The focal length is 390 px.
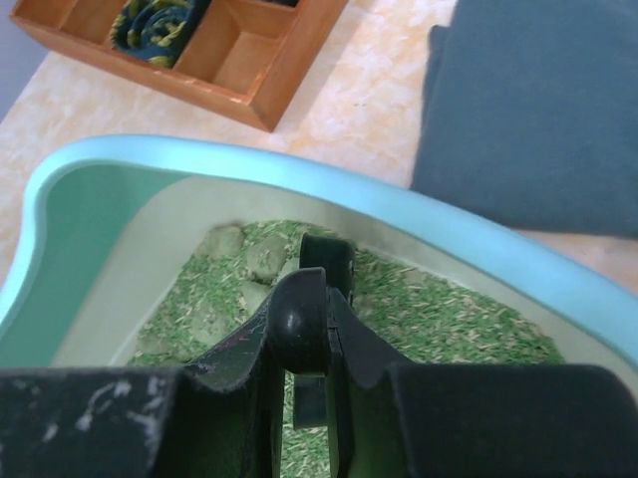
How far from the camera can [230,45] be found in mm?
379

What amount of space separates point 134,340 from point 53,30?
0.342m

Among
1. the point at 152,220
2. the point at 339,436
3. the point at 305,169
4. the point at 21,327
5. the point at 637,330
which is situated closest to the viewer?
the point at 339,436

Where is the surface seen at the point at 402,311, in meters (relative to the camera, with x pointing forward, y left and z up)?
(0.267, -0.057, -0.047)

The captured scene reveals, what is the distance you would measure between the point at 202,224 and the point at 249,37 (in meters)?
0.207

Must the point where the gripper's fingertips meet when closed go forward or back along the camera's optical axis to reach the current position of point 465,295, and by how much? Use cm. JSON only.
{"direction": "forward", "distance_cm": 10.6}

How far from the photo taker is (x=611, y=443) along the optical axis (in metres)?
0.031

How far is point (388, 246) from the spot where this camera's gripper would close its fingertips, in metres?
0.130

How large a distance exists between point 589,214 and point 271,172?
211 mm

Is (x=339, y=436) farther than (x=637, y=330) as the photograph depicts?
No

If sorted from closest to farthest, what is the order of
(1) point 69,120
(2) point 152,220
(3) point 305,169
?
(3) point 305,169 → (2) point 152,220 → (1) point 69,120

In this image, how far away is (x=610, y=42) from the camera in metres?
0.258

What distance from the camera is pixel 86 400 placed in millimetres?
32

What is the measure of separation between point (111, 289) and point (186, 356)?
0.236ft

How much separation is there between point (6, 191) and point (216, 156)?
1.333 ft

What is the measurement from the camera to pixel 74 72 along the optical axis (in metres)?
0.449

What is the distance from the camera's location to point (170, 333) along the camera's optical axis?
0.958 feet

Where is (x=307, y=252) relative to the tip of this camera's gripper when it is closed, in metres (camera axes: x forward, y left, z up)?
(0.044, 0.002, 0.015)

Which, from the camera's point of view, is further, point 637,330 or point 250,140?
point 250,140

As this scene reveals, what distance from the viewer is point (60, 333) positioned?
0.235 m

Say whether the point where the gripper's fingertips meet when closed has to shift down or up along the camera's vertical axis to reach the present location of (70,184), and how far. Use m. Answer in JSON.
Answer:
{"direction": "up", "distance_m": 0.046}

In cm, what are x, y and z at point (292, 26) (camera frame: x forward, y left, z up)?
(31.3, 2.1, 17.4)

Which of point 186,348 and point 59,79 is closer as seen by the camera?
point 186,348

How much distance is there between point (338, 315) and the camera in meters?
0.112

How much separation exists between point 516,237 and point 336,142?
0.223 meters

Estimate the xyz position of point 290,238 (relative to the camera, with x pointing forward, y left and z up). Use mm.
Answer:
(290, 21, 3)

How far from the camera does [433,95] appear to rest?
294 mm
